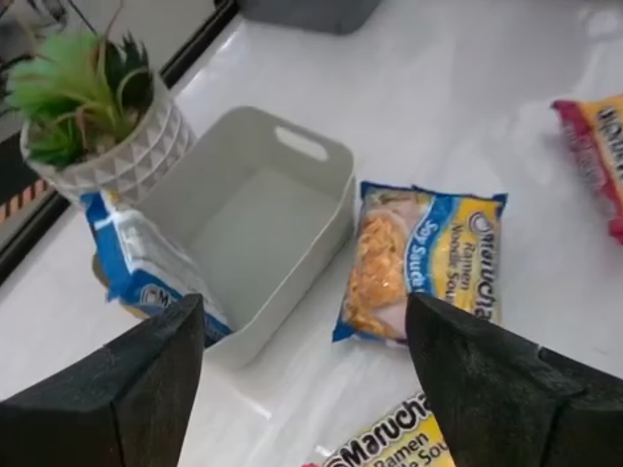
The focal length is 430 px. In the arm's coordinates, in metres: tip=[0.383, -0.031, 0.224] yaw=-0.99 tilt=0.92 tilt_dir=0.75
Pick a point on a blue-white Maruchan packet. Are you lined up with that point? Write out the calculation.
Blue-white Maruchan packet: at (150, 269)
Where the gripper would land if lowered vertically: (355, 431)
Gap right in the image ≈ -0.110 m
Gap up in the image ≈ 0.082 m
Image right, in the arm's axes = (cos(yaw), sin(yaw)) = (cos(-0.99), sin(-0.99)) = (0.549, -0.836)
Image up, in the arm's axes = (-sin(yaw), cos(yaw)) = (0.836, 0.549)
Move = gap right × image right + gap up × image up = -0.110 × (0.549, -0.836) + 0.082 × (0.836, 0.549) = (0.008, 0.137) m
Target = tip + move = (0.383, -0.031) + (0.008, 0.137) = (0.391, 0.106) m
Length of the move = √(0.008² + 0.137²) = 0.137 m
Lined up (within 0.02 m)? 0.137 ≥ 0.02, so no
